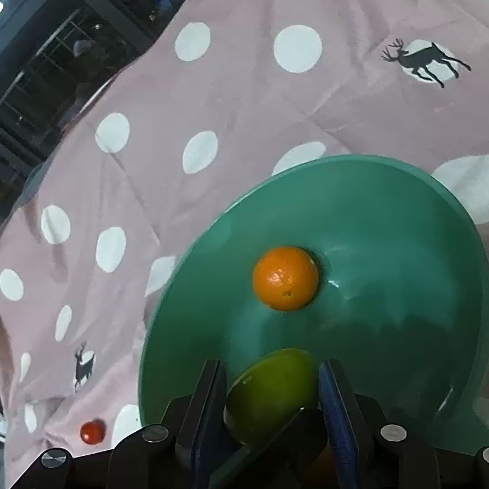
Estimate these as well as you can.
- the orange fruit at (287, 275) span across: 4.6 centimetres
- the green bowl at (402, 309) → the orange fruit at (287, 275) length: 7.8 centimetres
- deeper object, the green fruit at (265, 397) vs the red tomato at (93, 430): the red tomato
